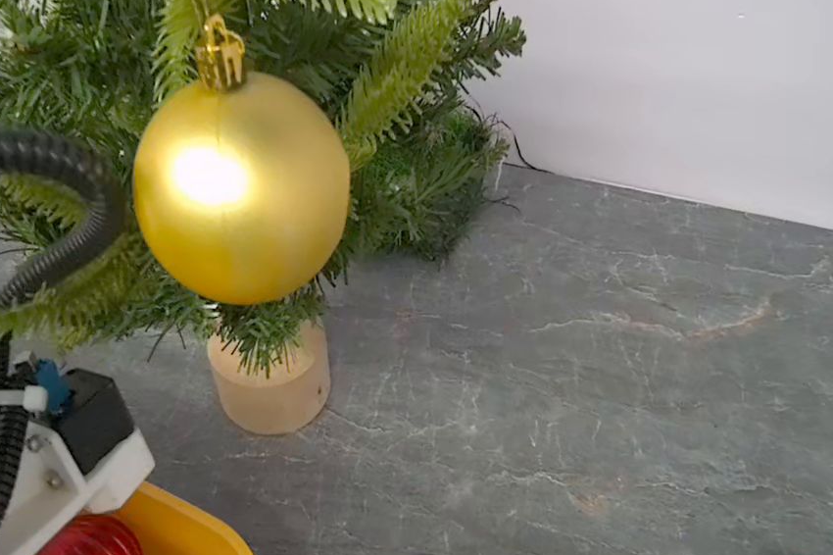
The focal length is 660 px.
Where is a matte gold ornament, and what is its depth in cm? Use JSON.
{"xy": [240, 167], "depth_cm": 15.7}
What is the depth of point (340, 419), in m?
0.44
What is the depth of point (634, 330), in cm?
47.6
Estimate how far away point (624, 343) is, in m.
0.47
